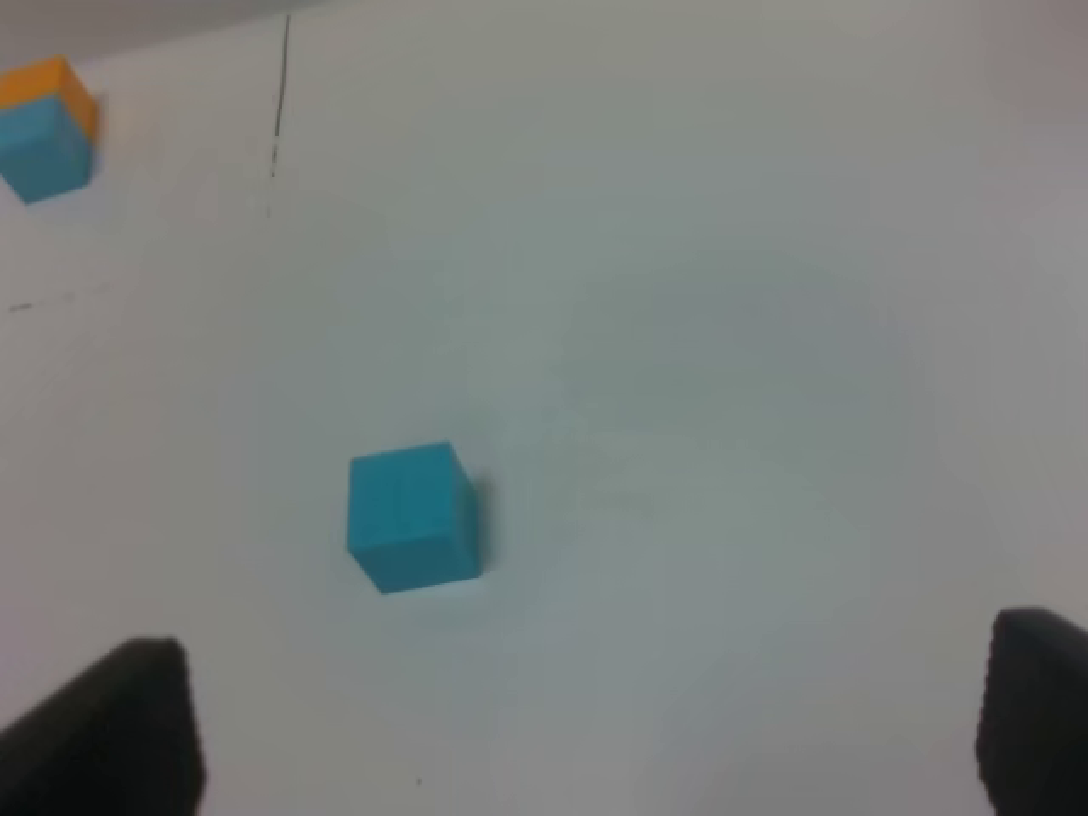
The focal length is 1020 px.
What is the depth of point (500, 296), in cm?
51.3
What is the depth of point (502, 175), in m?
0.569
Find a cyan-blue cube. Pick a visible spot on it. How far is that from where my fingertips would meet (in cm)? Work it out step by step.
Where the fingertips would meet: pixel (580, 677), depth ≈ 12.0 cm
Cyan-blue cube: pixel (413, 514), depth ≈ 39.1 cm
Forward = object depth - fingertip depth = 39.1 - 12.0 = 27.1 cm
Right of the fingertips ≈ -5.3 cm
Down from the fingertips ≈ 0.7 cm
Straight-line distance = √(forward² + right² + down²) = √(27.1² + (-5.3)² + 0.7²) = 27.6 cm
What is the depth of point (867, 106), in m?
0.552
